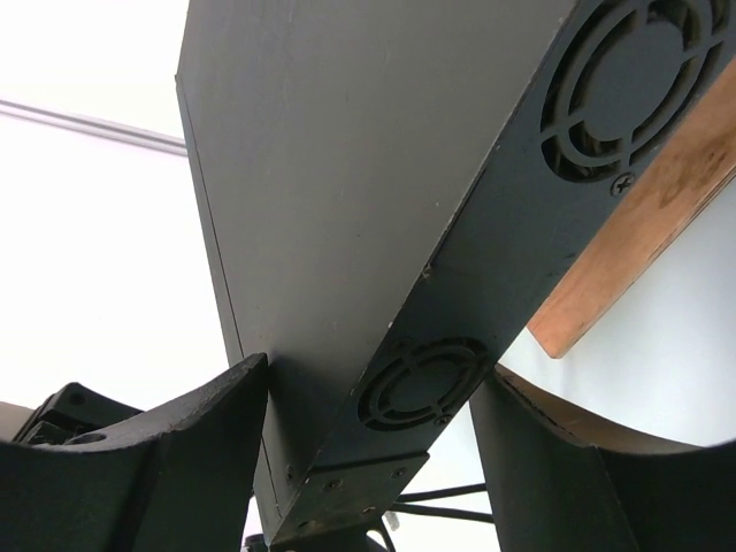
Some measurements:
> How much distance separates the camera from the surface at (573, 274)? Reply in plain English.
39.6 cm from the camera.
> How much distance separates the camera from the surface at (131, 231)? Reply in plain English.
91.8 cm from the camera.
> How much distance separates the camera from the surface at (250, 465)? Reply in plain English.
12.4 cm from the camera.
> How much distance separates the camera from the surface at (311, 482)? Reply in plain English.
12.7 cm from the camera.
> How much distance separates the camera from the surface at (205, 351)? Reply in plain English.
96.6 cm from the camera.
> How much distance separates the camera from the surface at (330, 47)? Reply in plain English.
13.1 cm from the camera.
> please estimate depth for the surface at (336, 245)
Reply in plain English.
I'd estimate 11.8 cm.
